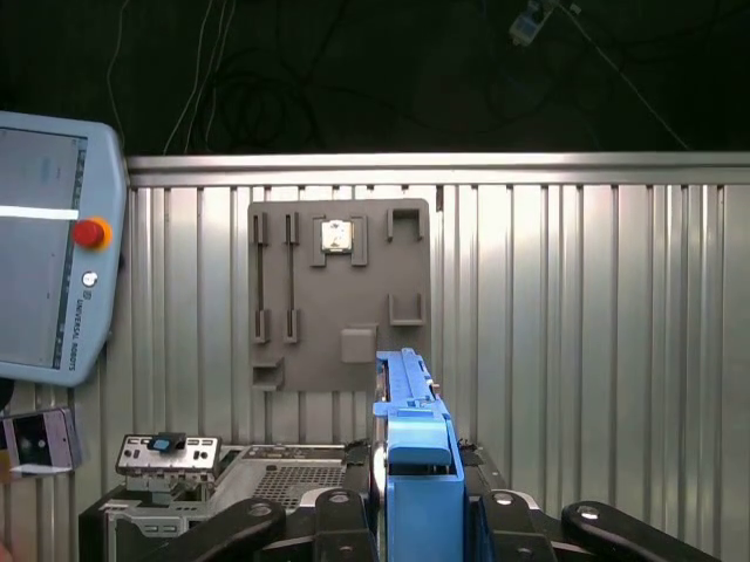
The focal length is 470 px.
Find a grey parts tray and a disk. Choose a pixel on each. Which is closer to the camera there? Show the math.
Grey parts tray: at (339, 293), depth ≈ 52.8 cm
Disk: at (410, 433), depth ≈ 13.0 cm
Compare the depths: 13.0 < 52.8
Answer: disk
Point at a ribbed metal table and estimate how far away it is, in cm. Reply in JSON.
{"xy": [586, 351], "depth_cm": 52.9}
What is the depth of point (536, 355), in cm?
53.0
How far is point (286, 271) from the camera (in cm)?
52.6
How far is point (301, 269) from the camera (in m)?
0.528
